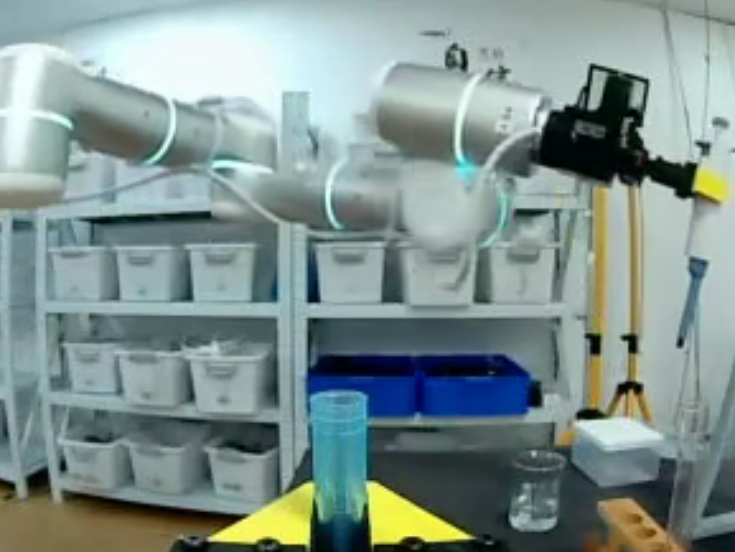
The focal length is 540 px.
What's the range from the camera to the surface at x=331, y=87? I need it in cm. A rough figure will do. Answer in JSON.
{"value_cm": 259}
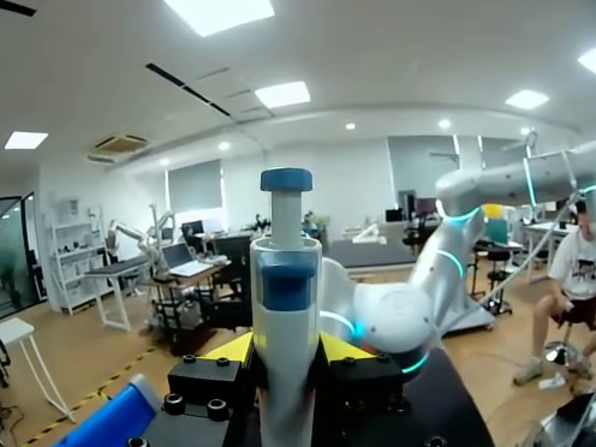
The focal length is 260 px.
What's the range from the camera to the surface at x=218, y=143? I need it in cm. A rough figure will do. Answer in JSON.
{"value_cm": 428}
